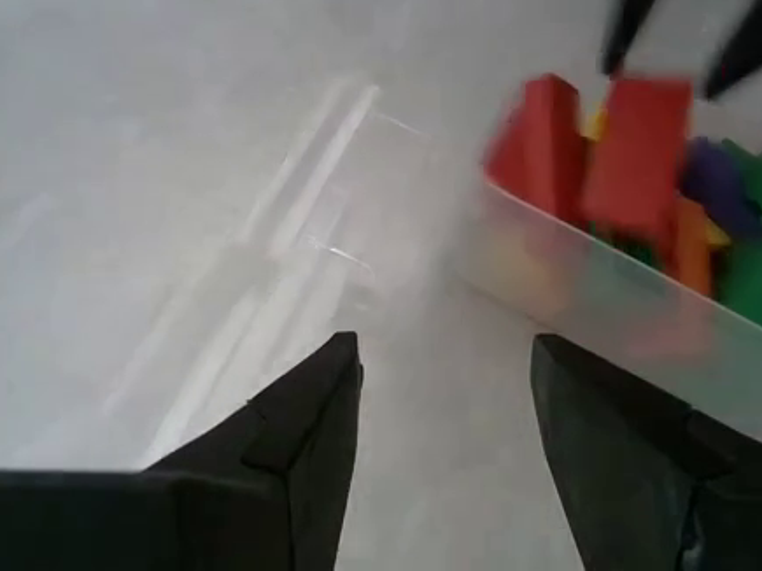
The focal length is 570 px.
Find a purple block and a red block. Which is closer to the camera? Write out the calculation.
Purple block: at (712, 183), depth ~ 24.4 cm
Red block: at (629, 195), depth ~ 21.0 cm
Compare the depths: 21.0 < 24.4
Closer: red block
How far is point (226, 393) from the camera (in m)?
0.22
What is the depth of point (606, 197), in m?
0.21
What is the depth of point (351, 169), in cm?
28.9
